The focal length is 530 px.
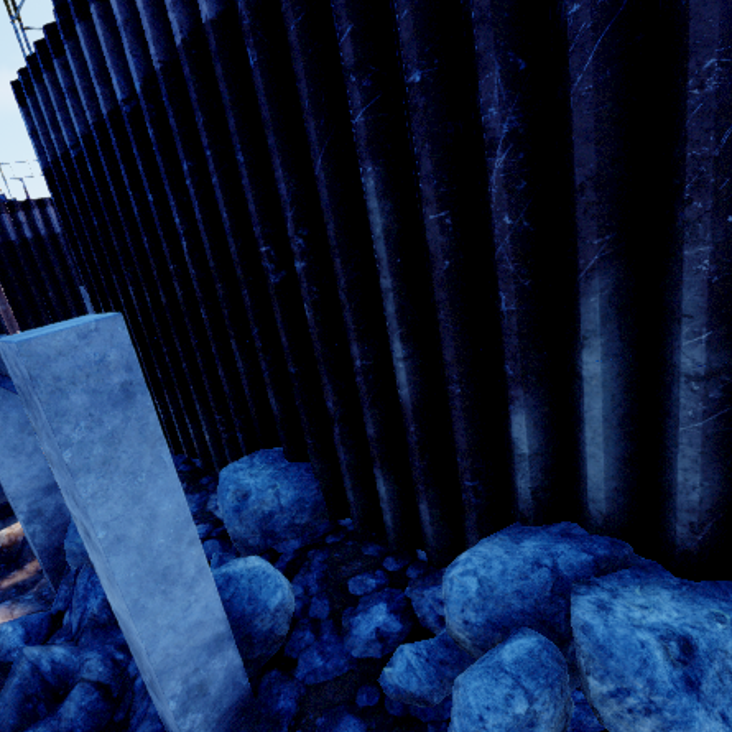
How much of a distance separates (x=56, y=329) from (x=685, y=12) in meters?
3.37

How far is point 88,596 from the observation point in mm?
6272

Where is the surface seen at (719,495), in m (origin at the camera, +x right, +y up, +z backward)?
(1.92, -0.73, -2.97)

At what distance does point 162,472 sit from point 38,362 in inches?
39.9

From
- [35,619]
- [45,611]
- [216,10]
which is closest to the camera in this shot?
[216,10]

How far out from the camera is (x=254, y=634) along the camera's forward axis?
13.7 ft

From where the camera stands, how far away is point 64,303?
1952 cm

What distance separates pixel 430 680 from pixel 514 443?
1.74m

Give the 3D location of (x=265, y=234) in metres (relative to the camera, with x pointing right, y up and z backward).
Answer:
(-0.95, 1.19, -4.98)

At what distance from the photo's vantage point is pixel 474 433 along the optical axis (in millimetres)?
4002

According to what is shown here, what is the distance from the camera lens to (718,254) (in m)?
2.64

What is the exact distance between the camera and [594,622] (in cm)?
280

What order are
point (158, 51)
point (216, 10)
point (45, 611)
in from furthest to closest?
point (45, 611), point (158, 51), point (216, 10)

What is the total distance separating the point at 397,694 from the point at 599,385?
250 cm

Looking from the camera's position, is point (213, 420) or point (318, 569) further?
point (213, 420)

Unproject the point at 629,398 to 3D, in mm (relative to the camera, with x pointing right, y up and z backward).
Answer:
(1522, -214, -3193)

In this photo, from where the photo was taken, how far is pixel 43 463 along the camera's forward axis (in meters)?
7.17

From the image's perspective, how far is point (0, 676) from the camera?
5.81 m

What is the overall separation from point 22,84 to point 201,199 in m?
4.70

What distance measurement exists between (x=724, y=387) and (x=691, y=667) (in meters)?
1.40

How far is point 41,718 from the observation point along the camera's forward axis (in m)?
4.98

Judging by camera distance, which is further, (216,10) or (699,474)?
(216,10)

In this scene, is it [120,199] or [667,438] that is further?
[120,199]
